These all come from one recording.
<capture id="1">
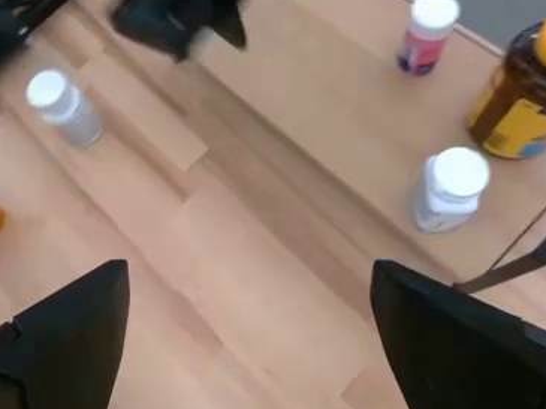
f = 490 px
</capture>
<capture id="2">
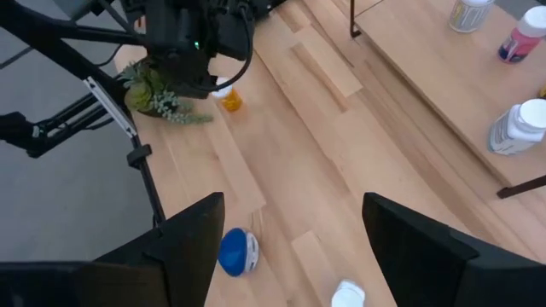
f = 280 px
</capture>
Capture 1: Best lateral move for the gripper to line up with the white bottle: right.
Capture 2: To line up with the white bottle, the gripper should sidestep right.
